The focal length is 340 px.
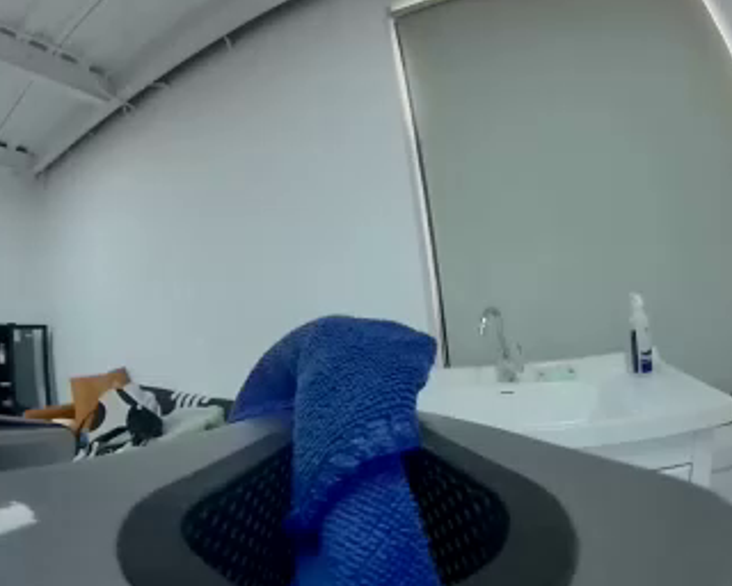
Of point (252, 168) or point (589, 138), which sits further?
point (252, 168)

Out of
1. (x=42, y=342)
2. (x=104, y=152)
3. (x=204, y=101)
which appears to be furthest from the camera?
(x=42, y=342)

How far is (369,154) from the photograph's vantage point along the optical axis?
4.495 ft

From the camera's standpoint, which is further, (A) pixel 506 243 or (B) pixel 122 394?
(B) pixel 122 394

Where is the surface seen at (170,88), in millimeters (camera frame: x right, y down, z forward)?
(-1355, -1367, 1904)

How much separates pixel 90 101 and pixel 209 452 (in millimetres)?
3042

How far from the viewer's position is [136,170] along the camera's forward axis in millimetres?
2045

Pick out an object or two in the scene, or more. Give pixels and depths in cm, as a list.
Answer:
- blue cloth (348, 523): 7.2 cm
- sink cabinet (607, 408): 73.5 cm

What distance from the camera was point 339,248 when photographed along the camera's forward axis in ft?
4.702

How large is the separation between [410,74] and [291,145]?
0.669m

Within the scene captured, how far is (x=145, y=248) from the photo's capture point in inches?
78.35

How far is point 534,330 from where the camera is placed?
4.236ft

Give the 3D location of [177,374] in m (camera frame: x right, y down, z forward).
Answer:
(-1.084, 0.498, 1.870)

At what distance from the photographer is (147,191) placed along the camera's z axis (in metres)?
1.982

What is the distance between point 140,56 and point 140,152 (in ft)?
2.285

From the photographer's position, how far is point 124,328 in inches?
82.57

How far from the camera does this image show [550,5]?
1.142m

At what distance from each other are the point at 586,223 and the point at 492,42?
0.907 m
